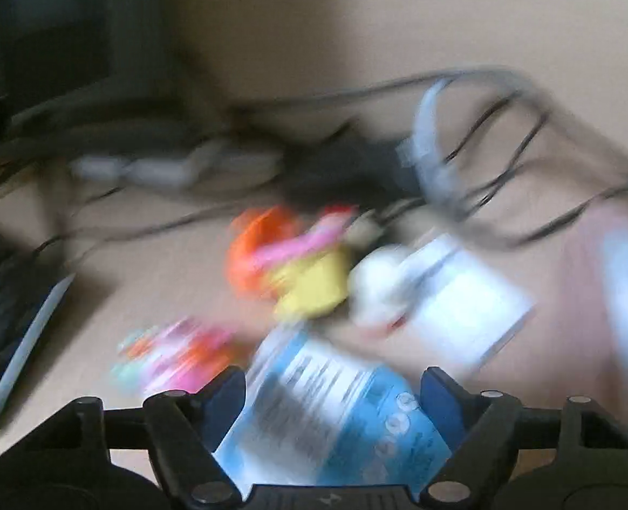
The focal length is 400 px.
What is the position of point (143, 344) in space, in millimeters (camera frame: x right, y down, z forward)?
(-95, 48, 205)

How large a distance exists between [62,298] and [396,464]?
26.9 cm

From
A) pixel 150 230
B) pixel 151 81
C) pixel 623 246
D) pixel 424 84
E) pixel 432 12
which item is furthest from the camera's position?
pixel 150 230

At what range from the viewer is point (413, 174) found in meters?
0.27

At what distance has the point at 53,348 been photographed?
9.85 inches

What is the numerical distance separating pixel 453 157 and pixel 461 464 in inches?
11.39

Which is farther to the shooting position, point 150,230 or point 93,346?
point 150,230

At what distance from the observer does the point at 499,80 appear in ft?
0.83

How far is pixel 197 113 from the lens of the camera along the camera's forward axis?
0.21 m

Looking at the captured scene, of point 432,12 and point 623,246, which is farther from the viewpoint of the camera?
point 432,12

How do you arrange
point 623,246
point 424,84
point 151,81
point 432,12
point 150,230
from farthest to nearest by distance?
point 150,230
point 424,84
point 432,12
point 151,81
point 623,246

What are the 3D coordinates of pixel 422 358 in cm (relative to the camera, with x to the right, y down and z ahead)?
(5.9, 5.6, 20.8)

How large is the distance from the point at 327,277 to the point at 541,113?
0.682 ft

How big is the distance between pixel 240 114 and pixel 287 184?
0.381 ft

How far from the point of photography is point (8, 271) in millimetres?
252

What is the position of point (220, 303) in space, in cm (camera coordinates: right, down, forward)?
(-6.2, 3.1, 26.0)

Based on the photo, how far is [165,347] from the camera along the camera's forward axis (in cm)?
19.7

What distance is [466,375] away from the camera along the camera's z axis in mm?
196

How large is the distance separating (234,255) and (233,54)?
0.20 meters

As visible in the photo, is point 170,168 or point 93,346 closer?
point 93,346

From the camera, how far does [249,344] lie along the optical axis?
0.753 feet

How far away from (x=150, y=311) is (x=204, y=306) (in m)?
0.04

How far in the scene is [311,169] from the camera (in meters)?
0.30
